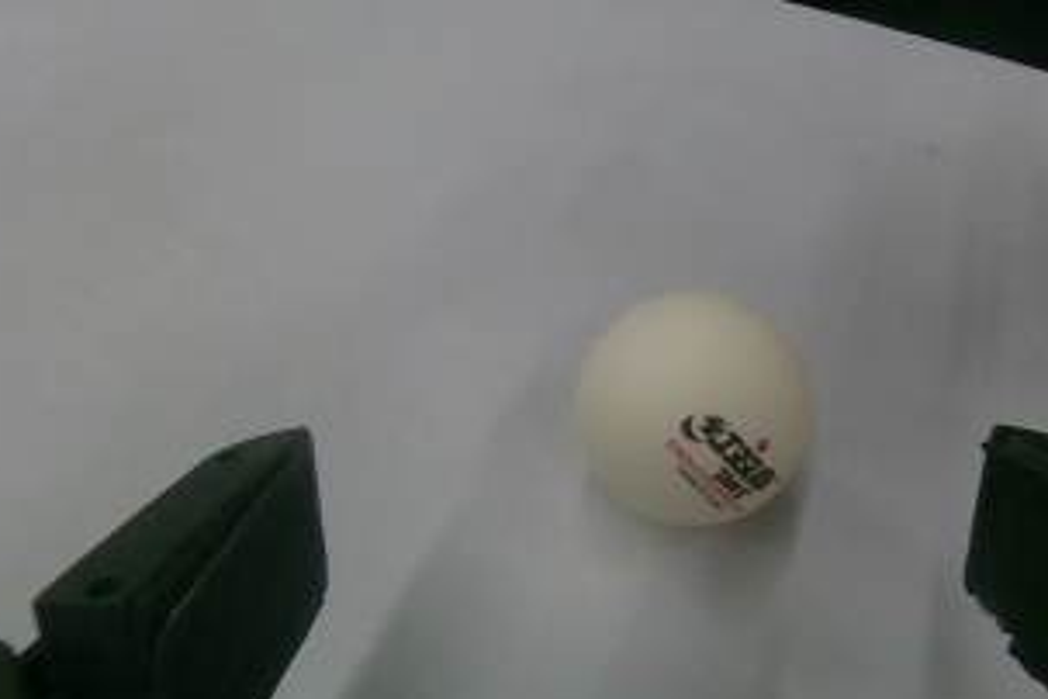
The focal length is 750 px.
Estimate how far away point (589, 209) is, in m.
0.20
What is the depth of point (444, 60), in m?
0.24
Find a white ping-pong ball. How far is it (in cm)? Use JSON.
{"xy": [693, 382], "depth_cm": 11.2}
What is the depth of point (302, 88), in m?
0.23
